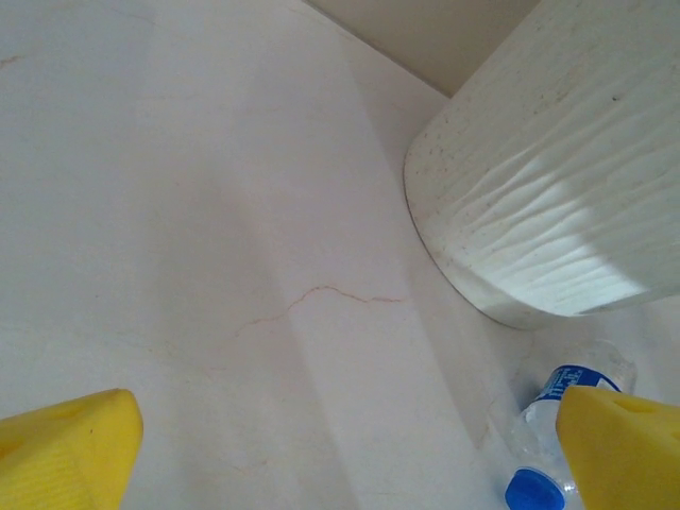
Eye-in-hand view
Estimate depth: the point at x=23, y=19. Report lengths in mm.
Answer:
237 mm
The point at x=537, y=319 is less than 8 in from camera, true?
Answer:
no
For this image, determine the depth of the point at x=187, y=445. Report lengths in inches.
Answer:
7.5 in
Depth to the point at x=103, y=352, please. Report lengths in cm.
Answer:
18.8 cm
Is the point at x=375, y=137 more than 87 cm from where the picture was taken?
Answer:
no
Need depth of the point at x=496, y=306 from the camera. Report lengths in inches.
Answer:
12.9 in
